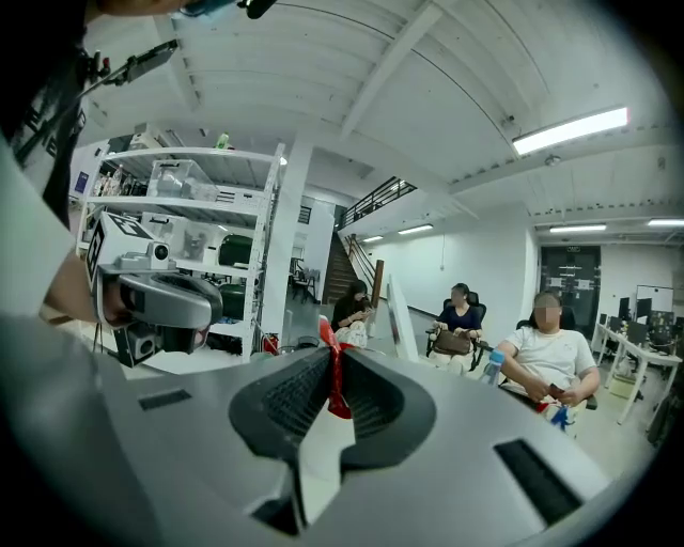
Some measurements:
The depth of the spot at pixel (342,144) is 1.70 m.
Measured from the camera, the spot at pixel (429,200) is 2.73 m away.
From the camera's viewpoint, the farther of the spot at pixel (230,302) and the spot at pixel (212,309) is the spot at pixel (230,302).
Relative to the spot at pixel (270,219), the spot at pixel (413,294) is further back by 2.94 m.
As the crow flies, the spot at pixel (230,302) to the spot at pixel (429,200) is 3.42 m.
